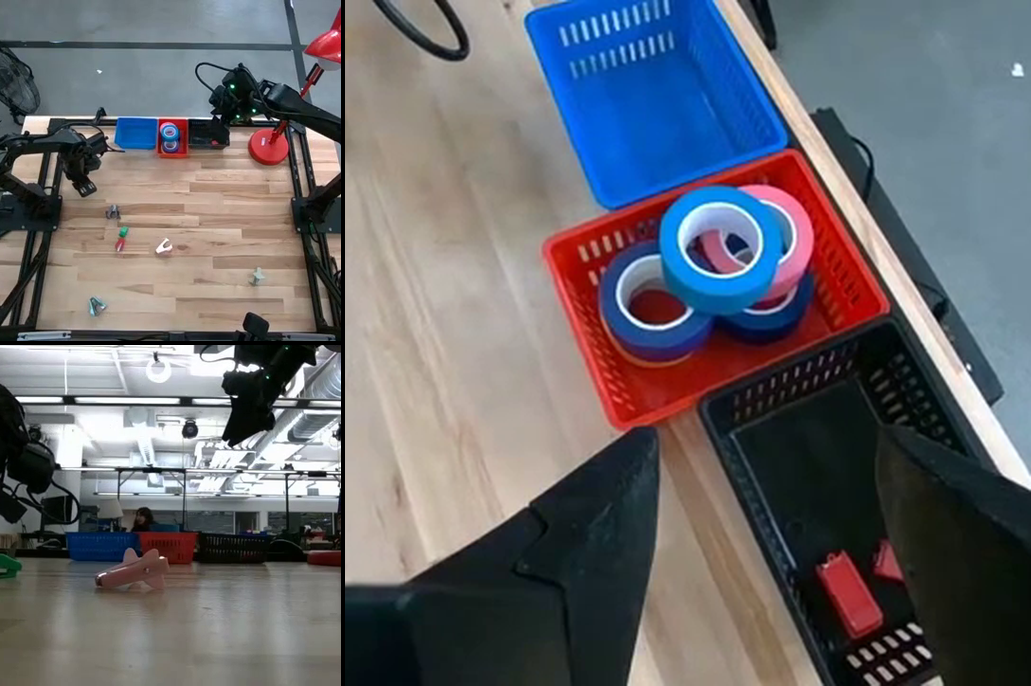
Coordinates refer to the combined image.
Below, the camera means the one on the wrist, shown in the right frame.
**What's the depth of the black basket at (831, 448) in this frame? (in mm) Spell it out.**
three hundred forty-three millimetres

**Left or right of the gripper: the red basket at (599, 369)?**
left

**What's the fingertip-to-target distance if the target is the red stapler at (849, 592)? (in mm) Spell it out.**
two hundred twenty-nine millimetres

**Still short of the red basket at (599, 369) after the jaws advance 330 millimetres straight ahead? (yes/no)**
no

